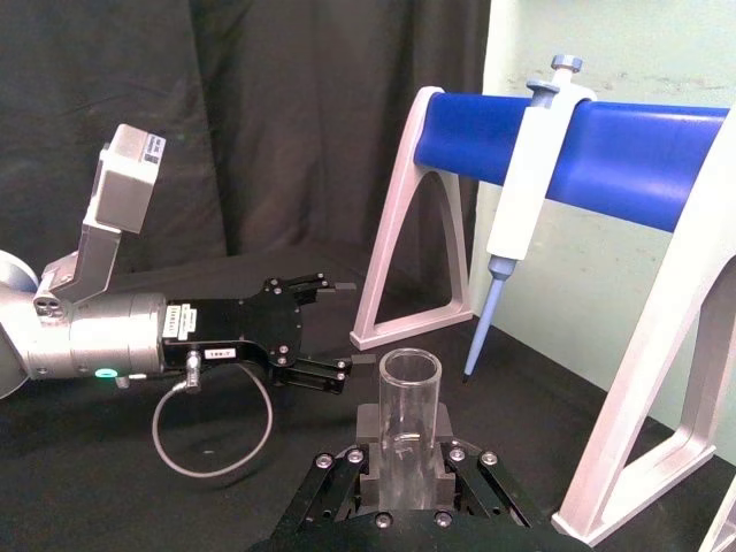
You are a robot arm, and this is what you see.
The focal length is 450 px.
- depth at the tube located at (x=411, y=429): 0.132 metres
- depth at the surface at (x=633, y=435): 0.273 metres
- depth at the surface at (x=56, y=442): 0.377 metres
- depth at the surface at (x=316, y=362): 0.331 metres
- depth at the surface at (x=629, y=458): 0.382 metres
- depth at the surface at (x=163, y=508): 0.323 metres
